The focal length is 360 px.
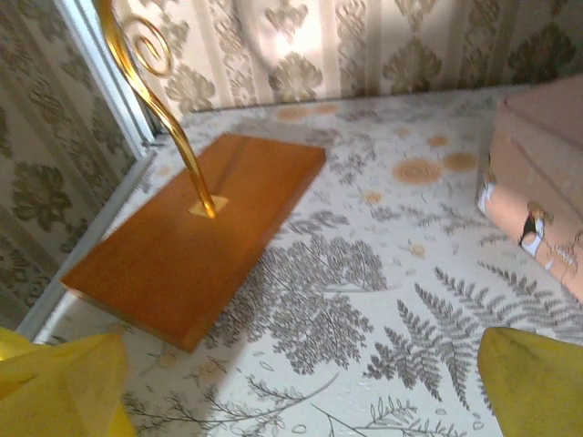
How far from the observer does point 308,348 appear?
21.2cm

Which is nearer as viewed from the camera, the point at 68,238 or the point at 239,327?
the point at 239,327

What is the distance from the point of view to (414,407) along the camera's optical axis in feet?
0.592

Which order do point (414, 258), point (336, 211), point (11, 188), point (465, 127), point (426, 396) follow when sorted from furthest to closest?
point (465, 127), point (11, 188), point (336, 211), point (414, 258), point (426, 396)

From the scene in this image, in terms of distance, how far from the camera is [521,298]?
0.707ft

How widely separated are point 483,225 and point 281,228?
0.504 feet

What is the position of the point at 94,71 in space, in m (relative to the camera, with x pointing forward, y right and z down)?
(0.423, -0.241, -0.178)

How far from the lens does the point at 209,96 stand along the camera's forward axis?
0.475m

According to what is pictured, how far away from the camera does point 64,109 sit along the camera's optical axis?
0.379 meters

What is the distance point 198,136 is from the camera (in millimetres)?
426

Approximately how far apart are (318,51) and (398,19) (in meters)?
0.095

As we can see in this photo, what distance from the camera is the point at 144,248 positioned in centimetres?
27.0

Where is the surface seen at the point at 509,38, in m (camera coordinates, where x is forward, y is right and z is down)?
(0.391, 0.239, -0.201)

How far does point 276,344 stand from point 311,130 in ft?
0.835

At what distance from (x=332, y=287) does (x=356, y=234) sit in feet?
0.171

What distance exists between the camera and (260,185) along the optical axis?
310mm

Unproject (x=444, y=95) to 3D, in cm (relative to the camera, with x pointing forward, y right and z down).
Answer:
(41.5, 17.6, -14.6)

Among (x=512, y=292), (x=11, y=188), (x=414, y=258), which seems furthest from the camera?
(x=11, y=188)

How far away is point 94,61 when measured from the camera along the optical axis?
0.418 m

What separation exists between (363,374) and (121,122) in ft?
1.434

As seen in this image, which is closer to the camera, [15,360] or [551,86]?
[15,360]

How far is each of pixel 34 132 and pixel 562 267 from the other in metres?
0.451

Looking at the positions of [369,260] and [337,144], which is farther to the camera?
[337,144]
